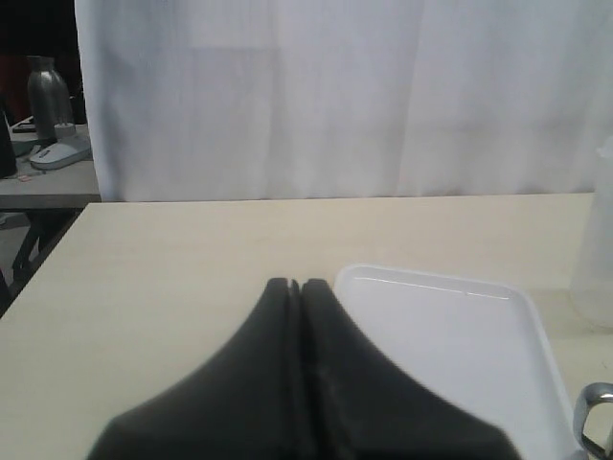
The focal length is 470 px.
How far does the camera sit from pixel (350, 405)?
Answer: 2.5 in.
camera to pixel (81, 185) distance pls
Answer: 39.5 in.
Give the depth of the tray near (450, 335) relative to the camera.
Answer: 17.4 in.
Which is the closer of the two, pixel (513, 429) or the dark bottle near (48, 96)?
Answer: Pixel (513, 429).
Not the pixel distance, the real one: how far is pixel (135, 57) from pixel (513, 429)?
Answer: 22.5 in.
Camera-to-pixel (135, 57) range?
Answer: 23.8 in.
